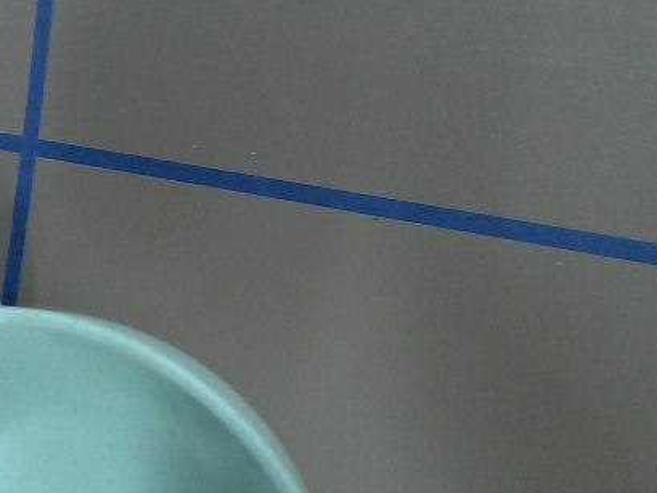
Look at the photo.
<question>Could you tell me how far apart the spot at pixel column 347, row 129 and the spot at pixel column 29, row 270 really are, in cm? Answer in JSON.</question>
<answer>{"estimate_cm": 19.9}</answer>
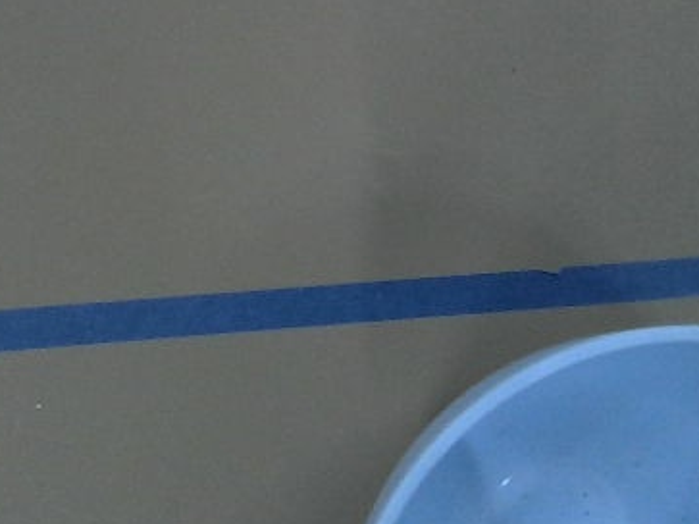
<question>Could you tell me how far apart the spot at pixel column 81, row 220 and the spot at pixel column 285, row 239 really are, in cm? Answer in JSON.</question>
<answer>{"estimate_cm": 4.9}</answer>
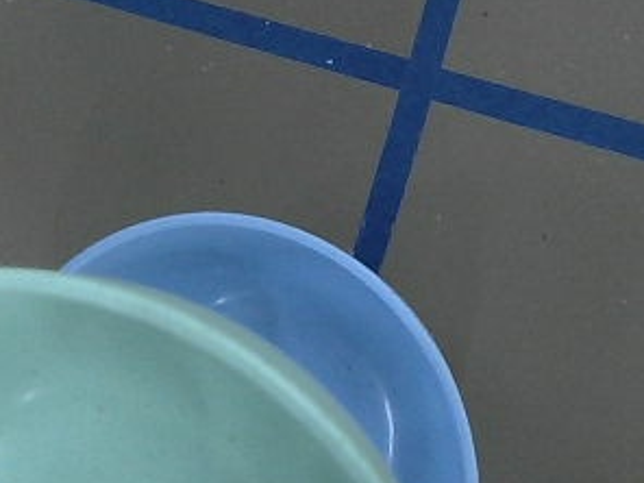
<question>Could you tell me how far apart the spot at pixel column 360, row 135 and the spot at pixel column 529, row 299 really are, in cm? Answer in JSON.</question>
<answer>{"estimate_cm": 6.9}</answer>
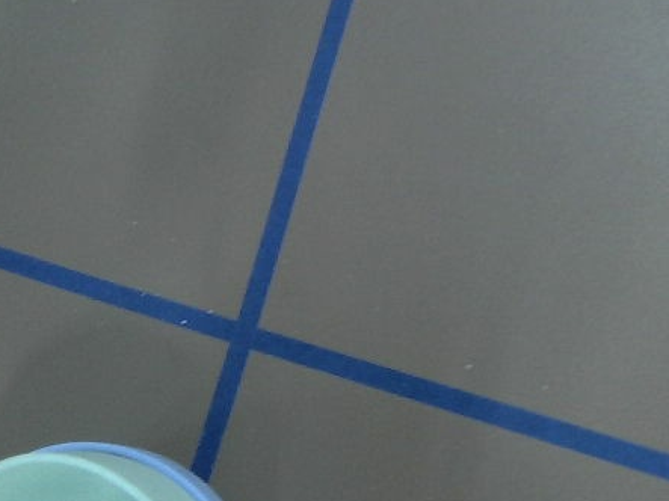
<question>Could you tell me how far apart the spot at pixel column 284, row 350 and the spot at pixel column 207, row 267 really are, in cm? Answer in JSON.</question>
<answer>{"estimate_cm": 5.2}</answer>
